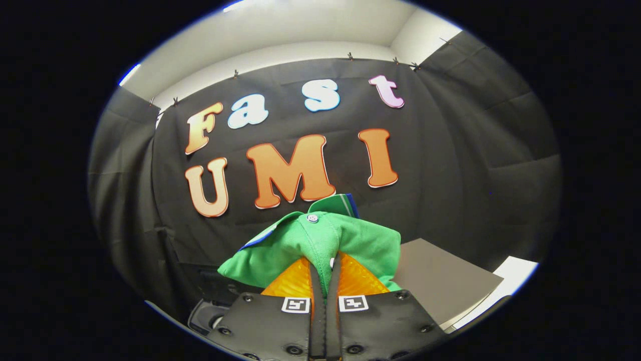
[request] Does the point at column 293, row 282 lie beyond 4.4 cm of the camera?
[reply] yes
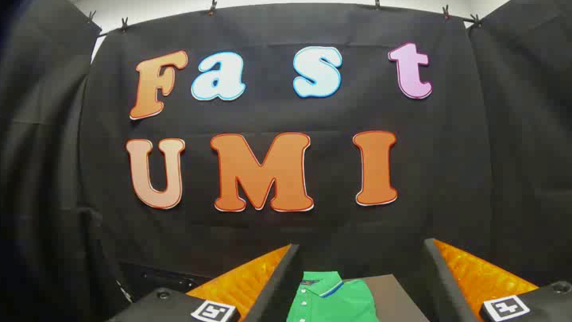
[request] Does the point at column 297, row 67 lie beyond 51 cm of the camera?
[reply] yes
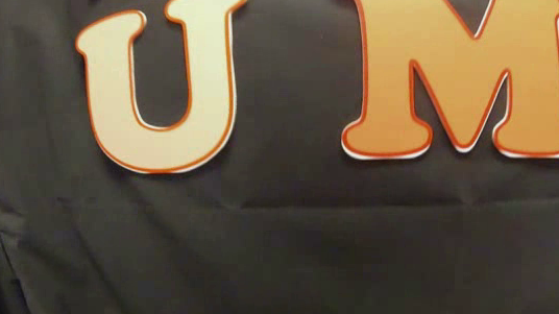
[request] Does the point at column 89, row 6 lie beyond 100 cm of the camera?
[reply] no
